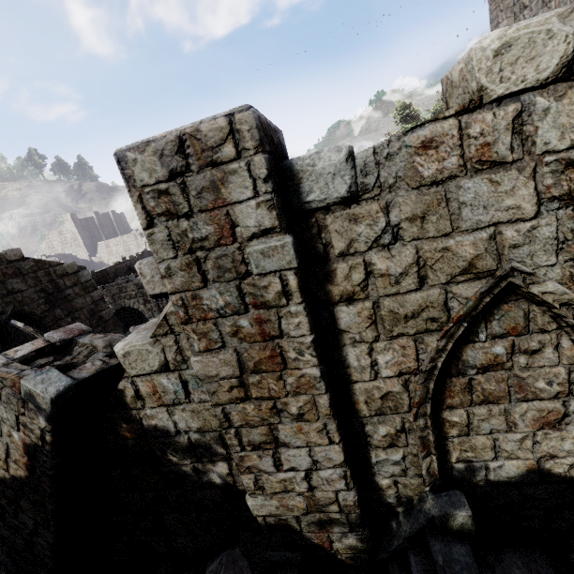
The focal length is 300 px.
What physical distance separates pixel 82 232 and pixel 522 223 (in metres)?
54.4

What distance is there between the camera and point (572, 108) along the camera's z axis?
2257 mm

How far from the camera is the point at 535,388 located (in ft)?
10.9

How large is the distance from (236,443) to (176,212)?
8.49ft

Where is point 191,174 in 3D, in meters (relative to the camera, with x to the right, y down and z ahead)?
(-0.80, -0.95, 2.53)

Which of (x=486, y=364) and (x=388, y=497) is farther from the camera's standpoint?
(x=388, y=497)

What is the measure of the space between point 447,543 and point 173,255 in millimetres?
4181

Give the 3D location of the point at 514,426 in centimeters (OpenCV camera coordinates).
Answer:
(265, 162, 350)

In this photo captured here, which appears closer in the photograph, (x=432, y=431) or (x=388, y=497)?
(x=432, y=431)

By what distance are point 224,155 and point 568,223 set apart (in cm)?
294

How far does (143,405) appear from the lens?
3.93 m

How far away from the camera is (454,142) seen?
2451mm

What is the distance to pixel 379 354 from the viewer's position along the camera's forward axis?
3183mm

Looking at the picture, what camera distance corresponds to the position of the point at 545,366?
3215 millimetres

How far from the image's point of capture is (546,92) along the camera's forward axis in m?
2.25

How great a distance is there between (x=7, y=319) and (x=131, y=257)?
1617 cm

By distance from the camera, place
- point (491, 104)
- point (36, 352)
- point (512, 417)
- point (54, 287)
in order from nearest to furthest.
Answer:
point (491, 104) → point (512, 417) → point (36, 352) → point (54, 287)

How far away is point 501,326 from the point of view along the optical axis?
3153mm

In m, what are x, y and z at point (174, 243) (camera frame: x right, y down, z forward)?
(-1.03, -0.40, 2.75)

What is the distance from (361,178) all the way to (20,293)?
39.8ft

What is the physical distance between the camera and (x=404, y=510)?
376 cm

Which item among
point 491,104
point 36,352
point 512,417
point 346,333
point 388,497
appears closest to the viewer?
point 491,104

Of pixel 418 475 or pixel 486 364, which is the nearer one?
pixel 486 364
